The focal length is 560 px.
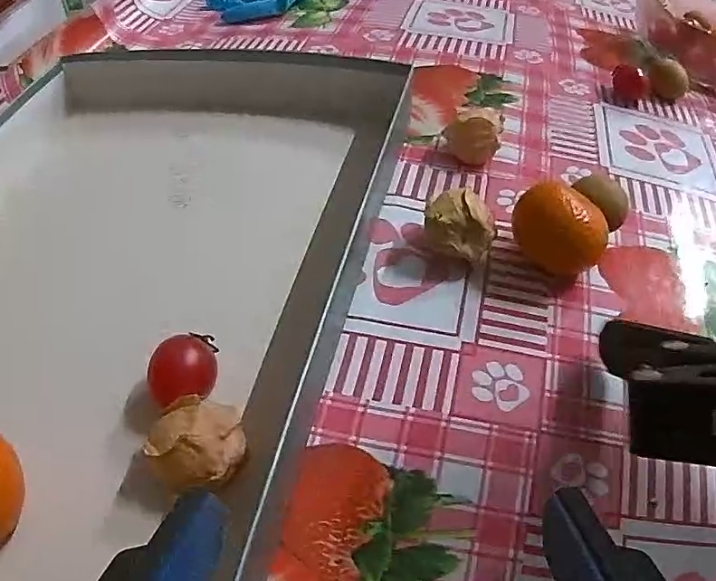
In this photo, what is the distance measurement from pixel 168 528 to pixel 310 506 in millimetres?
69

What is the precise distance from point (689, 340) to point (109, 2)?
0.410 meters

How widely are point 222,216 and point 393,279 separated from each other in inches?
3.08

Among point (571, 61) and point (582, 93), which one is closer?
point (582, 93)

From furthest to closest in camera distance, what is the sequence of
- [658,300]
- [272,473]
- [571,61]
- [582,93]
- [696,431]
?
[571,61]
[582,93]
[658,300]
[272,473]
[696,431]

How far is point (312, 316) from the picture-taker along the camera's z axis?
197 mm

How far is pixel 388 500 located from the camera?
15.6 cm

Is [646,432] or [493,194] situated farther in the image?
[493,194]

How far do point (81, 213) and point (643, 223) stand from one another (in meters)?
0.258

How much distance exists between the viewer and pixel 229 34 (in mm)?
359

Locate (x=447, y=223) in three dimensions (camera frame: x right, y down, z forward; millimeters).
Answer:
(32, -24, 198)

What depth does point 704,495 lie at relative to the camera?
14.9 centimetres

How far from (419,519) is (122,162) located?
0.219 meters

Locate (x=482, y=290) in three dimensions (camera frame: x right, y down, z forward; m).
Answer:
(0.047, -0.001, 0.206)

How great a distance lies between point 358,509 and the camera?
0.155 m

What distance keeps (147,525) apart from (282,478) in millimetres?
47

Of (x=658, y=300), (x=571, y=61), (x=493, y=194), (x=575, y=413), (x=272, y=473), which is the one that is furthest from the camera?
(x=571, y=61)

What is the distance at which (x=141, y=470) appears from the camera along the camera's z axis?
0.160 meters

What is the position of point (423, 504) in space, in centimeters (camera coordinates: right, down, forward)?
(1.9, 6.3, 15.5)

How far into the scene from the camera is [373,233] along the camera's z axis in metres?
0.226

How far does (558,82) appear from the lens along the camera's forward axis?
310mm

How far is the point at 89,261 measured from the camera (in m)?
0.218

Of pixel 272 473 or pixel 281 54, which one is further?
pixel 281 54
